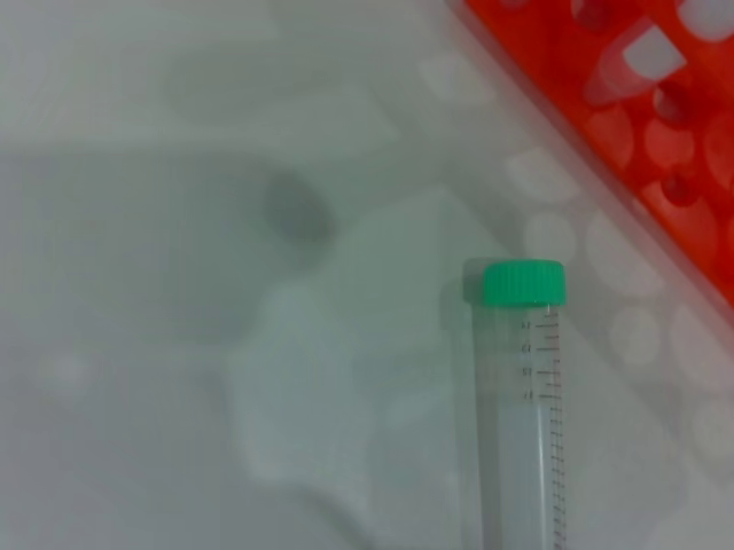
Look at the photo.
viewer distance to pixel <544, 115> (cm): 20.0
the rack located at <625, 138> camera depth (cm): 19.4
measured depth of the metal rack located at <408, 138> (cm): Not found
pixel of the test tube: <523, 424>
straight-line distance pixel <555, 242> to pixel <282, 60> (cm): 8.9
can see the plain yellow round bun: No
